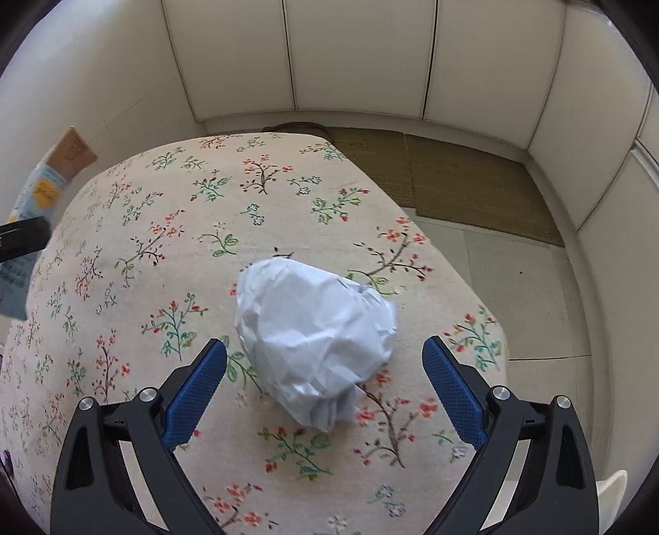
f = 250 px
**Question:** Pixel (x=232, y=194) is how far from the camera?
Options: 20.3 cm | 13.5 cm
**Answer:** 20.3 cm

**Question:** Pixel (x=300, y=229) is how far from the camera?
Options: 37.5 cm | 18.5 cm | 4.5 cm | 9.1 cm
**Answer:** 18.5 cm

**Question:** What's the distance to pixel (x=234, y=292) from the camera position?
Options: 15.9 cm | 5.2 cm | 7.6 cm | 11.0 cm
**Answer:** 15.9 cm

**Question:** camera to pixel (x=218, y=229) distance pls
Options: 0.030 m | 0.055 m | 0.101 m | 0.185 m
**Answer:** 0.185 m

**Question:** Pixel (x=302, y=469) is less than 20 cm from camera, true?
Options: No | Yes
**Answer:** Yes

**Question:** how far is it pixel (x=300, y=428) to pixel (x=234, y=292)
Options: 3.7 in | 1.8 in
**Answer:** 3.7 in

